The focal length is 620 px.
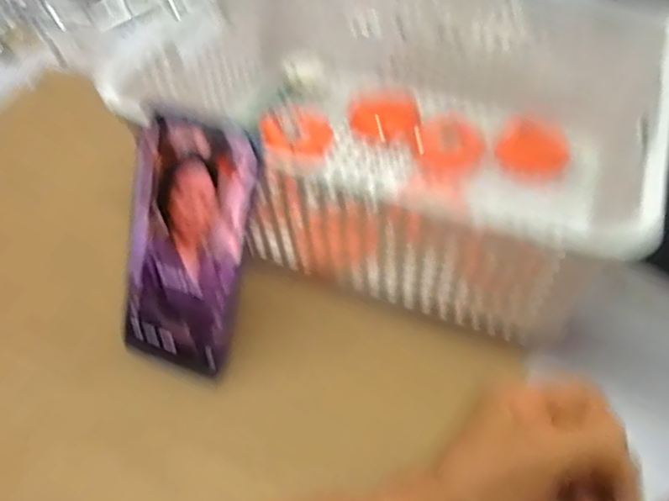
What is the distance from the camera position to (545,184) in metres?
0.512

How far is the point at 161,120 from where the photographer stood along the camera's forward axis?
14.26 inches

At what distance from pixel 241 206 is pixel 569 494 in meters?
0.232

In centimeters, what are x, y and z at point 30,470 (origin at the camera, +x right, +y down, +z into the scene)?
(-19.1, 13.8, 38.9)

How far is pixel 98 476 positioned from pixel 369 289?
0.216m

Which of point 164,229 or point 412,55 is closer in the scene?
point 164,229

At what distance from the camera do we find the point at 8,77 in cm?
65.1

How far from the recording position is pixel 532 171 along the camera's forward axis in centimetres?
52.4

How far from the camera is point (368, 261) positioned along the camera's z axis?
16.97 inches

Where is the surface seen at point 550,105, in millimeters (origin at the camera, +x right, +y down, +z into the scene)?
(198, -133, 567)

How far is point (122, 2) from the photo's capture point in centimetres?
69.7

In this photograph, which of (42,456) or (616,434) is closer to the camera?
(616,434)

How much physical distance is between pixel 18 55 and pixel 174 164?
408 mm

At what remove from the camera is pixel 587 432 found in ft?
0.948

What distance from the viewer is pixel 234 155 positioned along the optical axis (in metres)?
0.355

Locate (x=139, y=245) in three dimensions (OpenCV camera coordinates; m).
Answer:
(-0.124, -0.003, 0.393)

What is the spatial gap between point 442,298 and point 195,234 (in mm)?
170

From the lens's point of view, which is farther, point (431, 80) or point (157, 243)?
point (431, 80)

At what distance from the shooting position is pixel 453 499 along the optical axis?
0.895ft

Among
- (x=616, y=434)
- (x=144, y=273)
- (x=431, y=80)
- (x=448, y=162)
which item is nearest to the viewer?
(x=616, y=434)

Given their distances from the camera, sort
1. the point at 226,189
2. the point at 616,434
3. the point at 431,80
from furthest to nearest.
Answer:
the point at 431,80 > the point at 226,189 > the point at 616,434

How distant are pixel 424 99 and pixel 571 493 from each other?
1.230 ft

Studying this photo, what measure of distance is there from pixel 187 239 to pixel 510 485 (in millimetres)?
228
